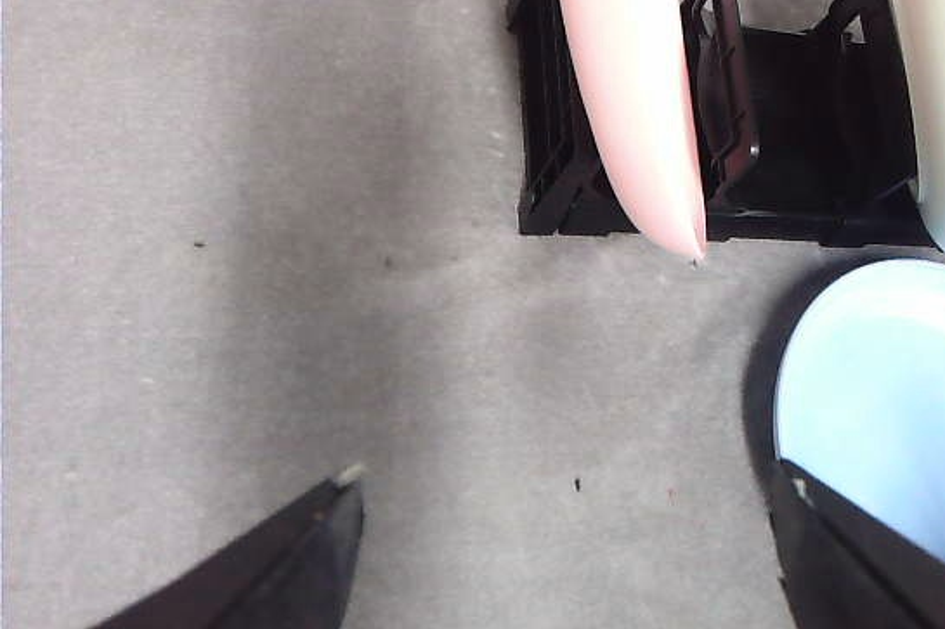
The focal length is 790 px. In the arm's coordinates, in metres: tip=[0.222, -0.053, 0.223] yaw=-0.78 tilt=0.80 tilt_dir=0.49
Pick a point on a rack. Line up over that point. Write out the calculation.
Rack: at (798, 110)
Going straight down, the gripper lands at: (419, 571)
Error right in the image ≈ 0.179 m
Error up in the image ≈ 0.227 m
Image right, in the arm's axes = (cos(yaw), sin(yaw)) = (cos(-0.78), sin(-0.78)) = (0.711, -0.703)
Image up, in the arm's axes = (-sin(yaw), cos(yaw)) = (0.703, 0.711)
Move = error right × image right + error up × image up = 0.179 × (0.711, -0.703) + 0.227 × (0.703, 0.711) = (0.287, 0.036) m
New position = tip + move = (0.222, -0.053) + (0.287, 0.036) = (0.509, -0.017) m
Distance to move = √(0.287² + 0.036²) = 0.289 m
Already lined up (within 0.02 m)? 0.289 ≥ 0.02, so no
